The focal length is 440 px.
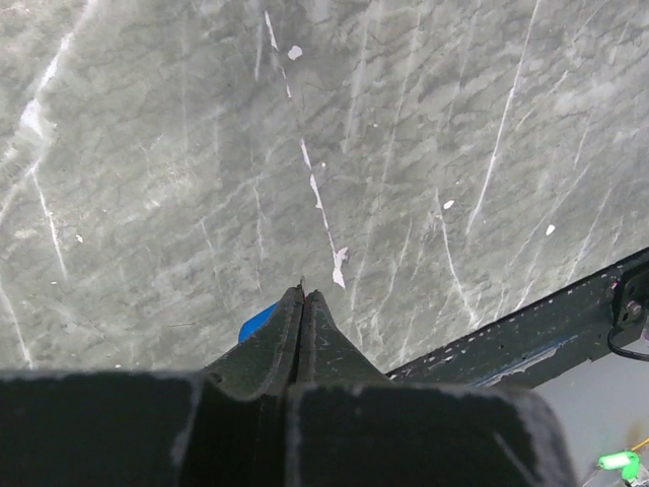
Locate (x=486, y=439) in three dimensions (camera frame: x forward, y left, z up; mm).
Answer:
(31, -12, -14)

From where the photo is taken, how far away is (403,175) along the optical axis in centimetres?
27.0

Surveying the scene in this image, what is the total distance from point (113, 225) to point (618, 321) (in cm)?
45.5

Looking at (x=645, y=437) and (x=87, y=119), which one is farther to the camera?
(x=645, y=437)

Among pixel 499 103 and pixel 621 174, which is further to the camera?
pixel 621 174

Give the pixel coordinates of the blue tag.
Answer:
(253, 322)

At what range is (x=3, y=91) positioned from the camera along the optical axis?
18.1 cm

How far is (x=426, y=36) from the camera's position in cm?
23.2

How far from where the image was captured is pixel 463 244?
12.48 inches

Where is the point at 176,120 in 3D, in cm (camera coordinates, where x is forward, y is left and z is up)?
(21.0, 7.1, 5.9)

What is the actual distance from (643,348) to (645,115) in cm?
30.1

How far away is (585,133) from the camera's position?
305 millimetres

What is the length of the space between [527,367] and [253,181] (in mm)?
333

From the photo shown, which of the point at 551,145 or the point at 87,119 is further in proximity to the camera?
the point at 551,145

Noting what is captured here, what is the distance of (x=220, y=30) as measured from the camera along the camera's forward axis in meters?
0.198

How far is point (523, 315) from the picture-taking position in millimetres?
384

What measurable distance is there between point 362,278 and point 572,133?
177 mm

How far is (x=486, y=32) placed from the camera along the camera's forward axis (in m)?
0.243
